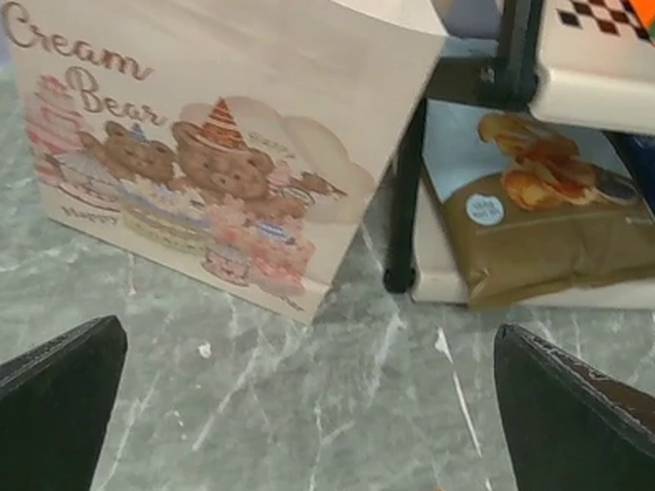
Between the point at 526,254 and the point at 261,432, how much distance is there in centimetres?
22.9

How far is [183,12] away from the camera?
0.282 m

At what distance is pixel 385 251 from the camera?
20.67 inches

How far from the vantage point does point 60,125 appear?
37.9 cm

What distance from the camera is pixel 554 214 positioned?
1.619 ft

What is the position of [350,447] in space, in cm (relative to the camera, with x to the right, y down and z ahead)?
(1.6, 13.6, 43.5)

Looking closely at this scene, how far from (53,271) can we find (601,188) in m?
0.422

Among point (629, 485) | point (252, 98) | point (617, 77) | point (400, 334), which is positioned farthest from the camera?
point (400, 334)

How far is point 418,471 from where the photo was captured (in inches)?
17.13

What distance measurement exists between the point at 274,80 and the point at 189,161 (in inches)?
3.63

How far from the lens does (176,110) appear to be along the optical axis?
335 mm

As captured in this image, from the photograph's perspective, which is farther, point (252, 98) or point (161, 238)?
point (161, 238)

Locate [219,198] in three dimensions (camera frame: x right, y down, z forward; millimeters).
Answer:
(-64, -28, 387)

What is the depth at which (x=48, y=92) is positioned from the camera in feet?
1.176

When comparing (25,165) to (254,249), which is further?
(25,165)

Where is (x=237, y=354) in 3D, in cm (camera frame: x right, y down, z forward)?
(-6.2, 7.6, 45.3)

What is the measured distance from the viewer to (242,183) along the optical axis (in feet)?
1.206

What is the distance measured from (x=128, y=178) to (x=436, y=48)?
8.62 inches

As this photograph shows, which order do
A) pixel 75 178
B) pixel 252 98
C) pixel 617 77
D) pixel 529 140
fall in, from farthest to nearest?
pixel 529 140 → pixel 75 178 → pixel 617 77 → pixel 252 98

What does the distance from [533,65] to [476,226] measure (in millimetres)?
173

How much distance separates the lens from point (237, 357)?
1.483 ft

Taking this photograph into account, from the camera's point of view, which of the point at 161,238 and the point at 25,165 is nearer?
the point at 161,238

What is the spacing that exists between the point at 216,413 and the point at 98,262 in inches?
5.53
